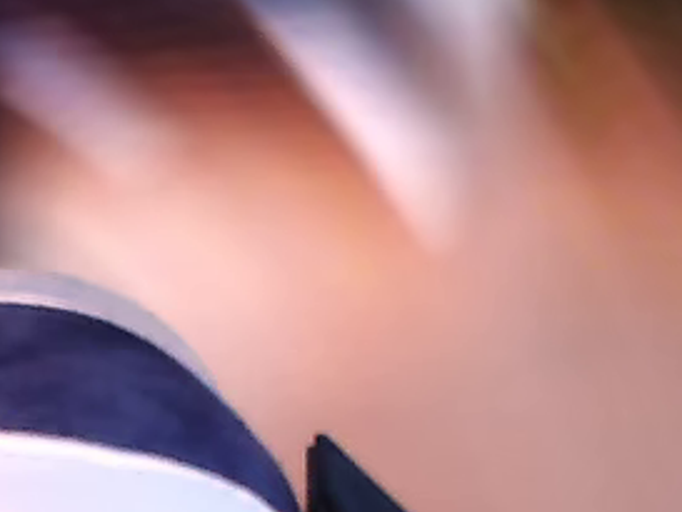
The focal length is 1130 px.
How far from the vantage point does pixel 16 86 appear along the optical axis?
444mm

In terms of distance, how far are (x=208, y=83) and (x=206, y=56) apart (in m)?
0.013

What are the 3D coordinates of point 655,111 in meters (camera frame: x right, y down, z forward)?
(0.107, -0.050, 0.401)

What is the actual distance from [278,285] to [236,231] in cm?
2.9

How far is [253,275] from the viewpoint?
0.417 meters

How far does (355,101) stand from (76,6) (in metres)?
0.126

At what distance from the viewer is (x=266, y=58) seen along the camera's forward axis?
44.8cm

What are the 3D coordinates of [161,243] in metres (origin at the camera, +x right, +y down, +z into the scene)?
(-0.069, -0.005, 0.431)

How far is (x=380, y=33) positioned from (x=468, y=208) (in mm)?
70

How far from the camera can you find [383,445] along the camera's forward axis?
383 mm

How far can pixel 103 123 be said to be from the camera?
1.500 feet

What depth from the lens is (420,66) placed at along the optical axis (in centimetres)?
43.0

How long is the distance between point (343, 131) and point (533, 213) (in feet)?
0.256

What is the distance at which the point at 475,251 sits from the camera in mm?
400

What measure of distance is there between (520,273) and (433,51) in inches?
3.74

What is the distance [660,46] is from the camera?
40.9 centimetres

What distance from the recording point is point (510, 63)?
16.56 inches

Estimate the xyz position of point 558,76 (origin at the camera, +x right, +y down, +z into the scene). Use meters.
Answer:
(0.077, -0.065, 0.414)
